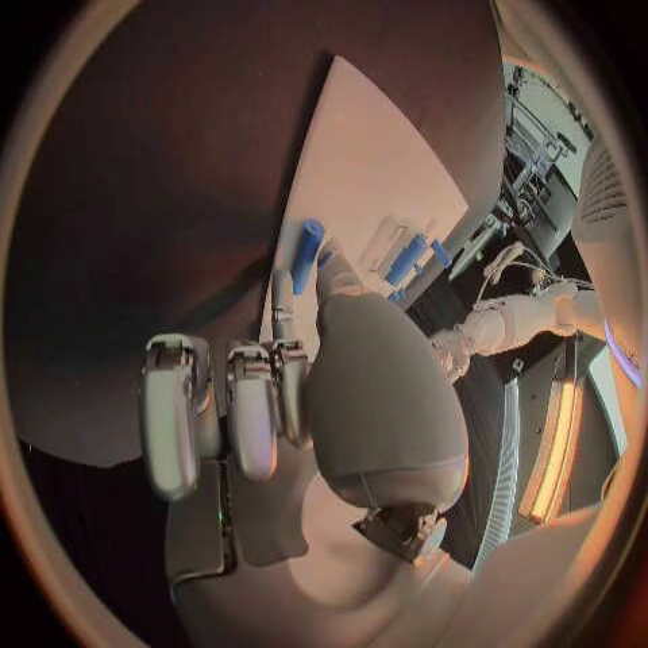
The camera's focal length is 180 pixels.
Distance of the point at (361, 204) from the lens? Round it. 5 inches
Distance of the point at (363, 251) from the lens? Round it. 7 inches
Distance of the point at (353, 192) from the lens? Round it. 5 inches
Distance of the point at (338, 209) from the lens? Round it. 5 inches
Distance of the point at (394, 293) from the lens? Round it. 13 inches
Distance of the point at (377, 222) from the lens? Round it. 6 inches
